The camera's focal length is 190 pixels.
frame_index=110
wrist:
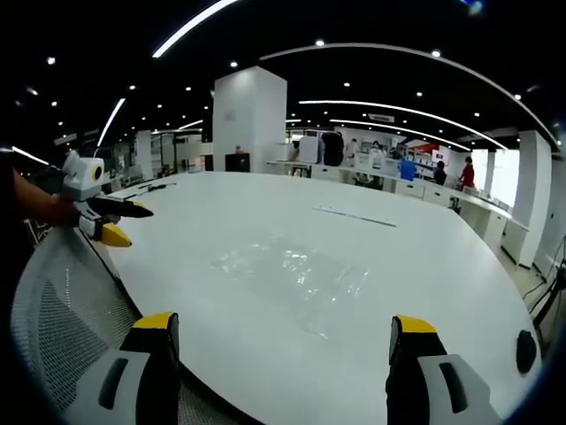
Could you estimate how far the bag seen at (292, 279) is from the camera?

It's about 30.0 cm away.

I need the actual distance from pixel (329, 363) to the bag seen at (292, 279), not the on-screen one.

My estimate is 15.7 cm.

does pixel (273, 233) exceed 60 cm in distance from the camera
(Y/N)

N.

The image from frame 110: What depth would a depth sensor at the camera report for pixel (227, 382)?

About 13.7 cm from the camera.

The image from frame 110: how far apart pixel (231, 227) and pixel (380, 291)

38.7 cm or so.

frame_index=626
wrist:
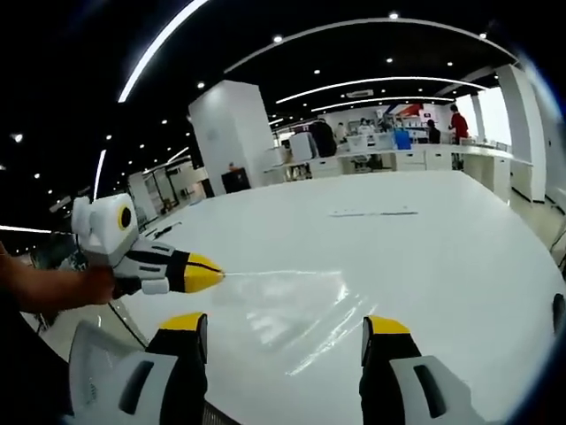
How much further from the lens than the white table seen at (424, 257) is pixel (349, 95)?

About 388.3 cm further away.

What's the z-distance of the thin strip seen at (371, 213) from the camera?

Somewhere near 53.3 cm.

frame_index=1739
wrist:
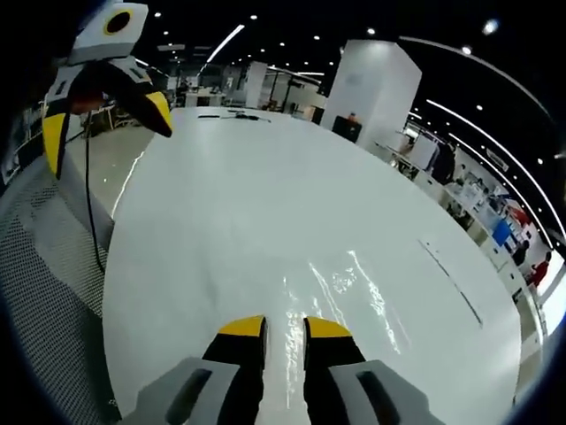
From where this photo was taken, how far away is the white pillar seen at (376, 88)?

Its depth is about 162.1 cm.

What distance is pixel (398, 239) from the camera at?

It's roughly 35.1 cm from the lens.

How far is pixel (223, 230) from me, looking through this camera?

I'd estimate 25.2 cm.

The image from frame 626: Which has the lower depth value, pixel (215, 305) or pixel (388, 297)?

Pretty sure it's pixel (388, 297).

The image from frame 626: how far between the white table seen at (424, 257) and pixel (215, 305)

approx 44.1 cm

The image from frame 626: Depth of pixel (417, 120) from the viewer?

Looks like 431.8 cm.

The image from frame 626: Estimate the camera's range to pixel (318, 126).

About 231.2 cm from the camera.

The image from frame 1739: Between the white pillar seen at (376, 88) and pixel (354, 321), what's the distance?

Roughly 258.9 cm.

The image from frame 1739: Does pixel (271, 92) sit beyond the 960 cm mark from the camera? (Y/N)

N.

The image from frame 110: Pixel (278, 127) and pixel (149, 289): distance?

Estimated: 306.7 cm.

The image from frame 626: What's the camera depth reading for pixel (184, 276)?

It's 18.4 cm away.

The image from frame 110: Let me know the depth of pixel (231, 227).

Its depth is about 48.8 cm.

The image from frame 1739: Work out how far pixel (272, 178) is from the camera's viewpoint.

40.8 cm from the camera.

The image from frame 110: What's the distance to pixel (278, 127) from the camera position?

It's about 274.2 cm away.

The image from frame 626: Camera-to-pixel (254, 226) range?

That's 70.3 cm.

